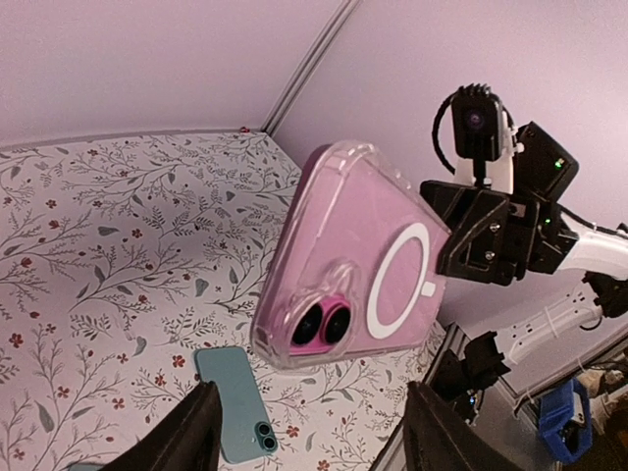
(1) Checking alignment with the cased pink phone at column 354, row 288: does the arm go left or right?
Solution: right
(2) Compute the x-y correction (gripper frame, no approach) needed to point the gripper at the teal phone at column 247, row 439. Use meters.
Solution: left by 0.074 meters, down by 0.275 meters
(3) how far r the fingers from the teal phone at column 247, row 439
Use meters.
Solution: about 0.315 meters
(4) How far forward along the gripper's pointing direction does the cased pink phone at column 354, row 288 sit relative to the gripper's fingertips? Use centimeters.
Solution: about 3.5 centimeters
